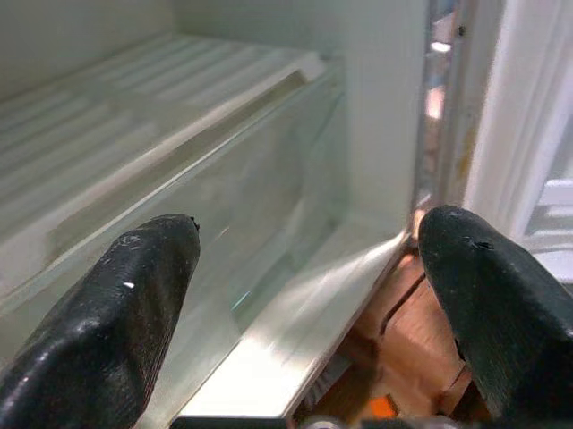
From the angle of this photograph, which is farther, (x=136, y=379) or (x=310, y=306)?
(x=310, y=306)

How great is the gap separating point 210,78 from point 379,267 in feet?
0.907

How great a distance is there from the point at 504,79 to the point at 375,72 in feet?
0.374

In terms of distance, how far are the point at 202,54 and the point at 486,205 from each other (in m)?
0.323

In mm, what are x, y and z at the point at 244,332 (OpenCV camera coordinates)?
(-46, 125, 386)

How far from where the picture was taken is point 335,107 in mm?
382

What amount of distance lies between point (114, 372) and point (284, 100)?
0.939 ft

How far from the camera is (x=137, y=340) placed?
0.065 meters

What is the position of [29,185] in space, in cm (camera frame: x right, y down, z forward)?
(-16.1, -1.8, 22.8)

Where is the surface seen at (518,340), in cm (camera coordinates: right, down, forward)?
(4.1, 2.2, 6.4)

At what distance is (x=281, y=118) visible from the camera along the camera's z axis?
0.324m

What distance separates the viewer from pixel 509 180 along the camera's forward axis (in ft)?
1.053

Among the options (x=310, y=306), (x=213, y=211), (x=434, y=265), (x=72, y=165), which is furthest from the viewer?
(x=310, y=306)

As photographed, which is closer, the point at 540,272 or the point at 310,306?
the point at 540,272

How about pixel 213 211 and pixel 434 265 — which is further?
pixel 213 211

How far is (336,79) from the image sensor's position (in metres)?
0.363

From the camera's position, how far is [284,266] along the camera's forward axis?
421 mm

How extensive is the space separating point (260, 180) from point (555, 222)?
0.254 m

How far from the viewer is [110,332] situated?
2.30 inches

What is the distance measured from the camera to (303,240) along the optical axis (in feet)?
1.436

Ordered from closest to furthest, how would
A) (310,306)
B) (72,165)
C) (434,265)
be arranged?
(434,265)
(72,165)
(310,306)

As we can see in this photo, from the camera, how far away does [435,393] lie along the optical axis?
0.470 m

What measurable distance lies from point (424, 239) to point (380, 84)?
0.306 meters
